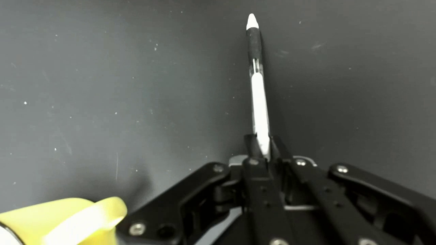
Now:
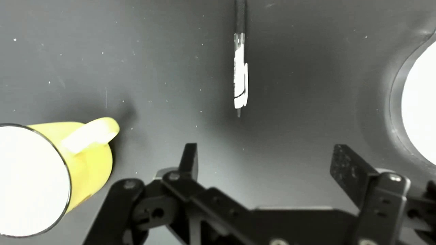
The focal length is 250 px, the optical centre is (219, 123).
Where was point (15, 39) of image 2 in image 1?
[25, 103]
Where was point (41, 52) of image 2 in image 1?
[49, 116]
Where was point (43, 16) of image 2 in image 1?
[55, 76]
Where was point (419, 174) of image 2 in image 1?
out of view
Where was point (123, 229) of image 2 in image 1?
on the gripper
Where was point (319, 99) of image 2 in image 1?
[400, 163]
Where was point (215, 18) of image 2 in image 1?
[247, 65]
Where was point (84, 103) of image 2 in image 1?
[91, 174]
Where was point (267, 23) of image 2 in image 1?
[314, 66]
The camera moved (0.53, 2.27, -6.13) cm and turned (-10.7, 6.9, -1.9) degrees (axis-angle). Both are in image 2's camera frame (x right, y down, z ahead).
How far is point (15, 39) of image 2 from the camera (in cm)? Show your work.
In image 1: (25, 103)
Lens distortion: small
Without the rotation = (25, 103) rotated by (10.7, -6.9, 1.9) degrees = (-36, 41)
Shift in x = -36 − 15 = -51 px
Pixels from centre = -36 − 219 = -255 px
Depth = (focal length × move right − pixels from centre × move ahead) ÷ shift = (250 × 0.53 − (-255) × (-6.13)) ÷ (-51) = (132.5 − 1563.15) ÷ (-51) = -1430.65 ÷ (-51) = 28.1 cm
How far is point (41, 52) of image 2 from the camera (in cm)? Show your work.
In image 1: (49, 116)
Lens distortion: small
Without the rotation = (49, 116) rotated by (10.7, -6.9, 1.9) degrees = (-4, 58)
Shift in x = -4 − 41 = -45 px
Pixels from centre = -4 − 219 = -223 px
Depth = (focal length × move right − pixels from centre × move ahead) ÷ shift = (250 × 0.53 − (-223) × (-6.13)) ÷ (-45) = (132.5 − 1366.99) ÷ (-45) = -1234.49 ÷ (-45) = 27.4 cm
